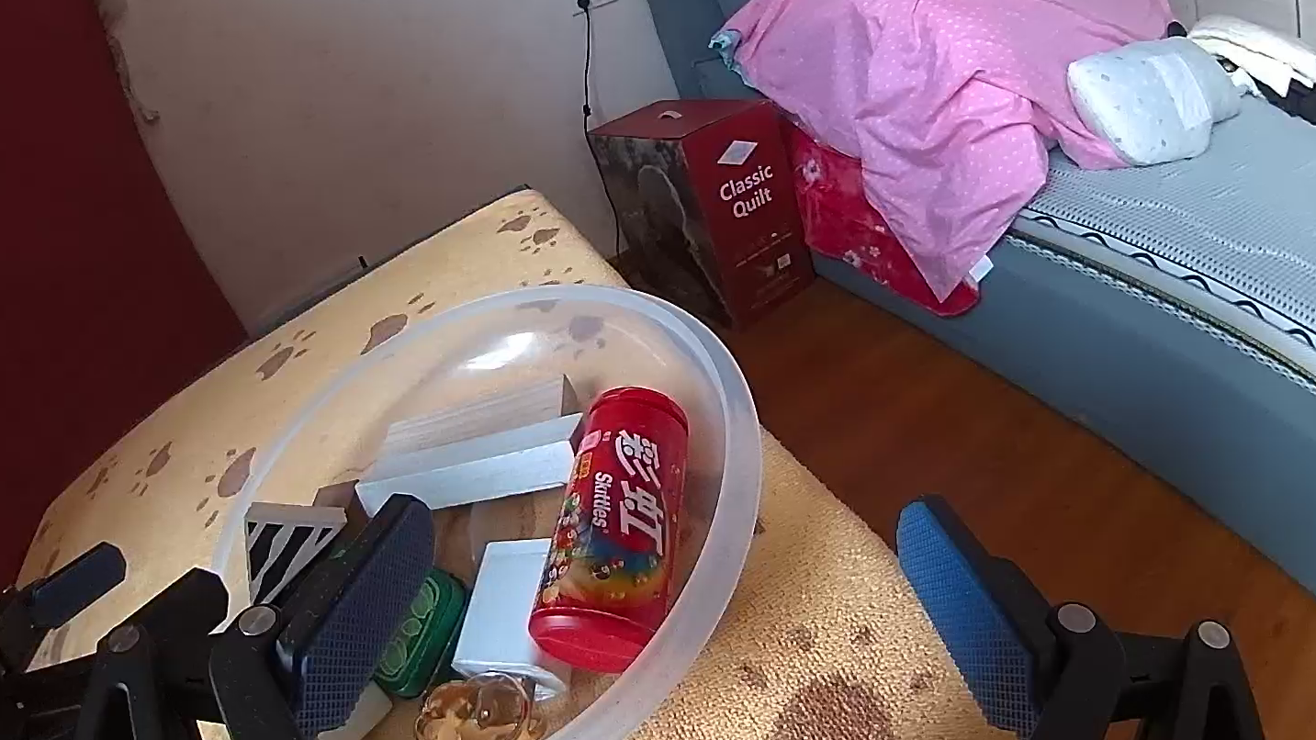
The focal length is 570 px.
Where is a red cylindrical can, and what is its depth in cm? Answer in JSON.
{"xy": [602, 597], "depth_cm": 12.2}
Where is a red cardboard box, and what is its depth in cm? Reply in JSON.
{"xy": [700, 186], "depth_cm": 122.6}
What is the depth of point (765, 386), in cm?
121.9
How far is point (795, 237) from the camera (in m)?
1.39
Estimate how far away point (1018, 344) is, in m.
0.92
